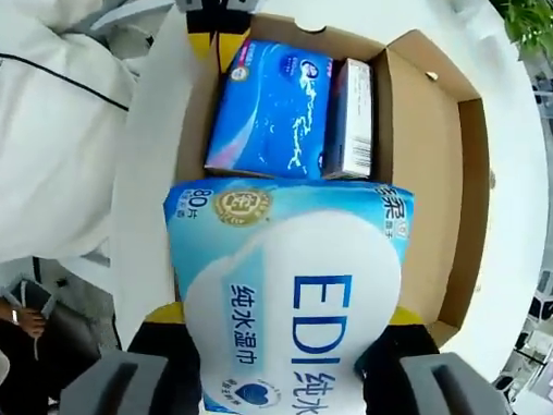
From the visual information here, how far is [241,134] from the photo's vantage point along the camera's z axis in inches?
6.95

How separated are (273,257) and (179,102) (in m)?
0.235

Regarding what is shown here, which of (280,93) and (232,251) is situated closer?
(232,251)

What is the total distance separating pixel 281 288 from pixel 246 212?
0.026 m

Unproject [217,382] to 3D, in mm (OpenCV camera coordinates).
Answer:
(-23, 69, 68)

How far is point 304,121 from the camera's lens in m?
0.185

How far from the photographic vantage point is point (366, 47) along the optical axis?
16.5cm

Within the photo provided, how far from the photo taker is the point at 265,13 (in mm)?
143

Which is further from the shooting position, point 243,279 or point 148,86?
point 148,86

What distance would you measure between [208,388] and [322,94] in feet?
0.735

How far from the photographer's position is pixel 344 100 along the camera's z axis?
0.185 m

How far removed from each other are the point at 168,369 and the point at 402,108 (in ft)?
0.743

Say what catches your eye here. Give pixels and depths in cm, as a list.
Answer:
- wipes pack [290,312]: 6.4 cm

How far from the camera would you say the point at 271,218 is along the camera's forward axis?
0.230 feet

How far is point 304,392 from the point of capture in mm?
65

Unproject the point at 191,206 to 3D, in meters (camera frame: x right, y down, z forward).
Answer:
(-0.030, 0.000, 0.076)

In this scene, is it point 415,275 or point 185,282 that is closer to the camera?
point 185,282

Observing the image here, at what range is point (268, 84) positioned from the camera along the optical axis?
0.177 metres
